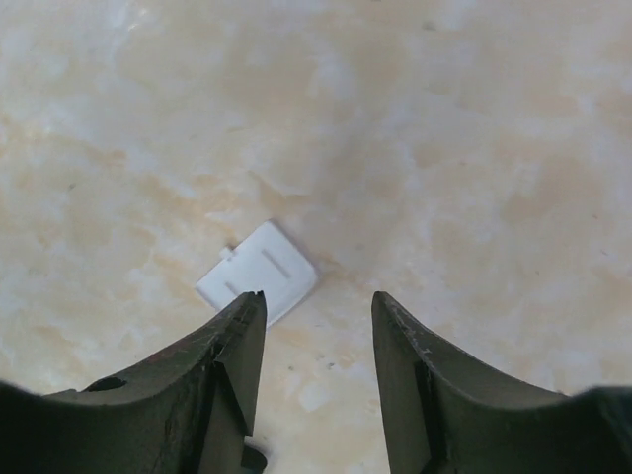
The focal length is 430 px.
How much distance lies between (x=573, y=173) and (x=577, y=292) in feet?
0.185

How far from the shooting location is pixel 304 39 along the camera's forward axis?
0.170 meters

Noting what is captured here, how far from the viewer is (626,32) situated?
0.167 meters

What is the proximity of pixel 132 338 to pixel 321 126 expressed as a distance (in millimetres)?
133

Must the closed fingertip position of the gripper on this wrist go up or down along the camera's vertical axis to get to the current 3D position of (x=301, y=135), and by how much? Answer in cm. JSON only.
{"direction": "up", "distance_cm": 6.4}

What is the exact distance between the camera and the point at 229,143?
18.1 cm

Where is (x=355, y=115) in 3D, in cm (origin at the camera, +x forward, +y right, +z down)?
(17.7, 1.7, -5.1)

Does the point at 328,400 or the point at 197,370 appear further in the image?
the point at 328,400

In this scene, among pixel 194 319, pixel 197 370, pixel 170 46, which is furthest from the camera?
pixel 194 319

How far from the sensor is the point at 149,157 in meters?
0.184

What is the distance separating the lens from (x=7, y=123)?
0.596ft

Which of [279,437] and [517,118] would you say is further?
[279,437]

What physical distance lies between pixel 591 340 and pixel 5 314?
280mm

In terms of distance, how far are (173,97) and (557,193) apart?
0.169 m

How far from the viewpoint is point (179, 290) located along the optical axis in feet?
0.652

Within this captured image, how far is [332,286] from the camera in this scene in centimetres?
19.6

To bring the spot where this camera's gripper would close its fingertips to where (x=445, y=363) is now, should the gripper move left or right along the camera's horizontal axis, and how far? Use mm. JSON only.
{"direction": "right", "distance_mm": 26}

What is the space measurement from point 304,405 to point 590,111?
0.186 meters

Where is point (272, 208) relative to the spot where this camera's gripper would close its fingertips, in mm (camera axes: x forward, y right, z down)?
(39, -19, -34)

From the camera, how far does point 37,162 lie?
0.185 m

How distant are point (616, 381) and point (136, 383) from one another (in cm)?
22.9

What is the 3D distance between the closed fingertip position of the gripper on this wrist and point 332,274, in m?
0.047

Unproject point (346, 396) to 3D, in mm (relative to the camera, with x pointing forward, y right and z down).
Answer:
(211, 15, 79)

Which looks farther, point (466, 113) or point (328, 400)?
point (328, 400)

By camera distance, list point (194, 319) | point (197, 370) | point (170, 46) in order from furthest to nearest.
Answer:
point (194, 319)
point (170, 46)
point (197, 370)

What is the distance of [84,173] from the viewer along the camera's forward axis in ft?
0.610

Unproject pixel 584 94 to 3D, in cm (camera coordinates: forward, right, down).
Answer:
(17.3, 11.1, -5.9)
